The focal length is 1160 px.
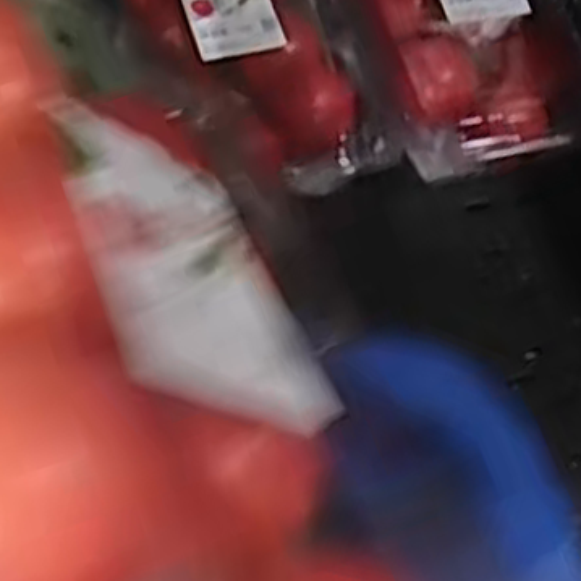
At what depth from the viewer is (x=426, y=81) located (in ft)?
2.748

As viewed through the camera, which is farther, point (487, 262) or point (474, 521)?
point (487, 262)

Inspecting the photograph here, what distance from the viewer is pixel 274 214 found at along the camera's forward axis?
0.791m

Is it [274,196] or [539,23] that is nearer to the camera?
[274,196]

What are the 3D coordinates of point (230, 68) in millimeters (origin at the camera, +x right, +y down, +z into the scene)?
(-43, -158, 821)

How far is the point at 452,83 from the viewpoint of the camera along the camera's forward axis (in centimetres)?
84.4

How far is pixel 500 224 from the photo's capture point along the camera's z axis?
2.713 feet

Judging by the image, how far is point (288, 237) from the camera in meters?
0.794

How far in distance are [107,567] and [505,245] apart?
0.618 m

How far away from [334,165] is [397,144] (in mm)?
45

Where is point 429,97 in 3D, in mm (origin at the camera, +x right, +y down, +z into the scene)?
(99, -137, 830)

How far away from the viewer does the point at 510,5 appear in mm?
828

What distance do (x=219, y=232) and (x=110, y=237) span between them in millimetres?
53

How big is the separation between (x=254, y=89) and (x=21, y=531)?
612 millimetres

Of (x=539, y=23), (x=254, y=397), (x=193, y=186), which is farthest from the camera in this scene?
(x=539, y=23)

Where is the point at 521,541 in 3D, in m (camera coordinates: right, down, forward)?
(0.061, 0.067, 0.316)

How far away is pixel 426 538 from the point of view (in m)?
0.316

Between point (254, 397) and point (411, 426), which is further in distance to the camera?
point (411, 426)

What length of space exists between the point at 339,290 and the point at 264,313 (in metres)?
0.511

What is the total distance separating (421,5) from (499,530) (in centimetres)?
60.3

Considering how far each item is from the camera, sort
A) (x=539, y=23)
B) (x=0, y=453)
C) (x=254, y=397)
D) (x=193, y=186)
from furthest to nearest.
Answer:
(x=539, y=23) > (x=193, y=186) > (x=254, y=397) > (x=0, y=453)

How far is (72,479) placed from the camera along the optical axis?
0.243m

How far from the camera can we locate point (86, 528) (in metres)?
0.240
